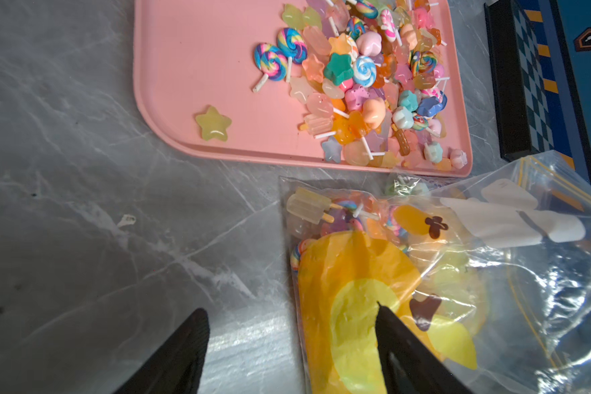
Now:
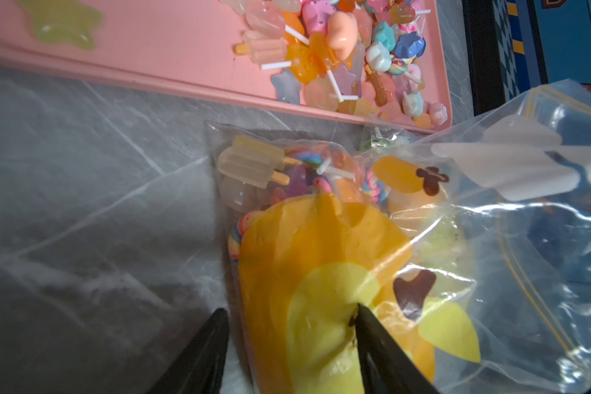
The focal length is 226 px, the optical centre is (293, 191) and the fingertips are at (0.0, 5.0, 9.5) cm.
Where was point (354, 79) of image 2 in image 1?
[382, 140]
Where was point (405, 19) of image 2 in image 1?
[426, 85]
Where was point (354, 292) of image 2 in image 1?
[378, 298]
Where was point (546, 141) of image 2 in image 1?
[526, 205]
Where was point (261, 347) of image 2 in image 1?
[312, 331]
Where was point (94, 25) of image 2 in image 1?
[227, 126]
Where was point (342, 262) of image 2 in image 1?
[370, 278]
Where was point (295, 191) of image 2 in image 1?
[338, 227]
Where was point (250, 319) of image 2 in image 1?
[304, 312]
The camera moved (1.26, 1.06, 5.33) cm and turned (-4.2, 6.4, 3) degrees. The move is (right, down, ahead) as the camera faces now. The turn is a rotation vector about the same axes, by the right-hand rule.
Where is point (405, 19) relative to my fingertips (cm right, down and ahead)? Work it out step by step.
Match in image 1: (426, 85)
Lens distortion: small
With the camera's turn undone = (426, 85) rotated by (4.2, -6.4, -3) degrees = (392, 65)
Shift in y = 65 - 19 = 46 px
Pixels from centre = 65 - 191 = -126 px
Depth = (focal length * move down - pixels from centre * move ahead) / shift = (226 * 1.06 - (-126) * 5.33) / 46 = (239.56 - (-671.58)) / 46 = 911.14 / 46 = 19.8 cm
Right of the camera: about 9.8 cm
Down from the camera: about -14.2 cm
From the fingertips = (right, down, depth) - fingertips = (9.8, -14.2, 19.8) - (0.0, 5.0, 9.5) = (9.8, -19.2, 10.3) cm
Is that point where the fingertips would close? no
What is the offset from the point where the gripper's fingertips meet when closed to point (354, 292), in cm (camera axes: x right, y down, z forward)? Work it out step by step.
Match in image 1: (378, 298)
Lens distortion: small, but non-square pixels can throw off triangulation
Depth by eye: about 8.9 cm
Right of the camera: about 2.4 cm
Down from the camera: about 3.7 cm
From the fingertips = (right, down, depth) - fingertips = (2.4, 3.7, 8.9) - (0.0, 5.0, 9.5) = (2.4, -1.3, -0.6) cm
Is that point where the fingertips would close? maybe
